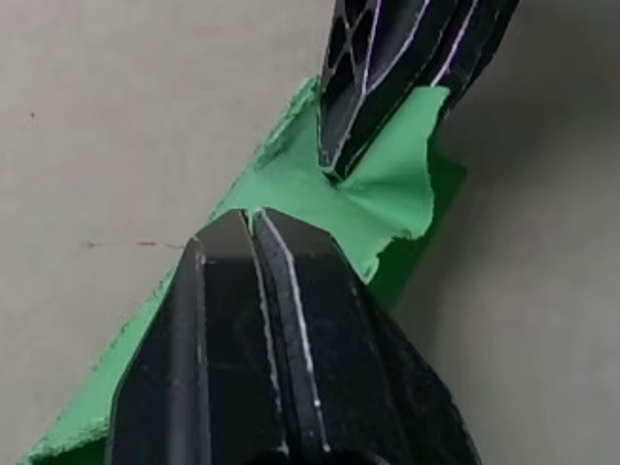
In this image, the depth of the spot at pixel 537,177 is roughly 6.9 inches.
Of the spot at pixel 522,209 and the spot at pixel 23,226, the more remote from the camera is the spot at pixel 522,209.
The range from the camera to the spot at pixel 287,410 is 2.4 inches.
